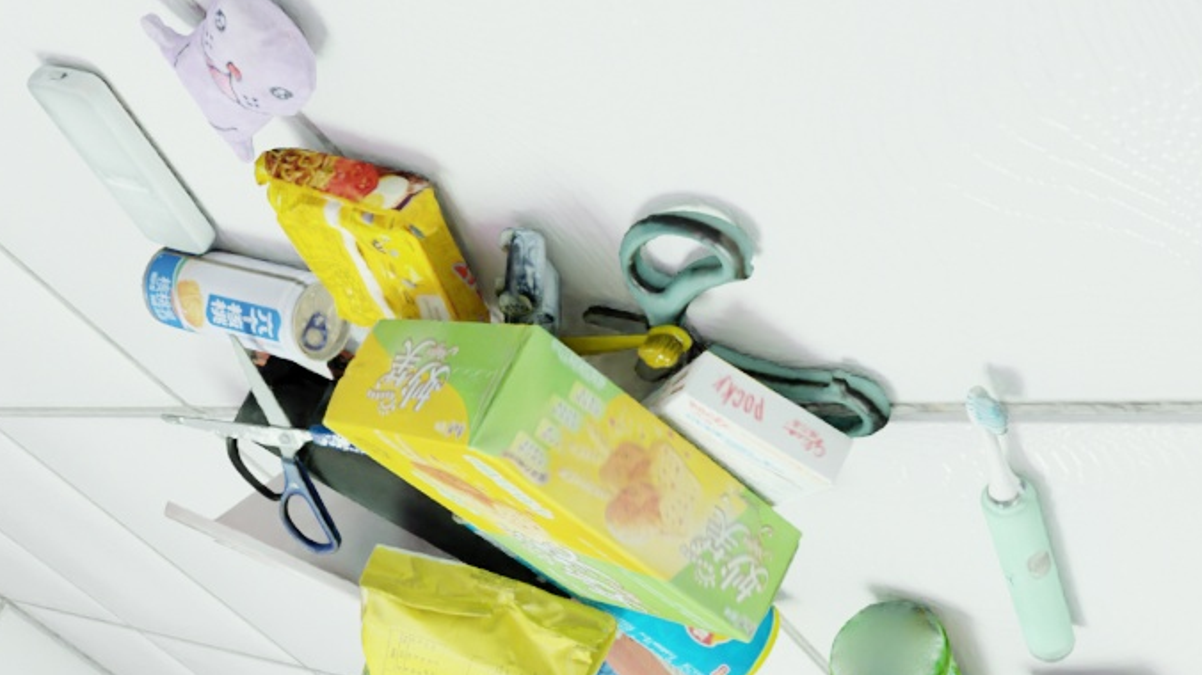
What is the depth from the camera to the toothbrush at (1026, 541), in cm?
78.9
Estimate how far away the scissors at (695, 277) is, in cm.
78.1
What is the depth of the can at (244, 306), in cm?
99.4
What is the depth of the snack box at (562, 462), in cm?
85.6
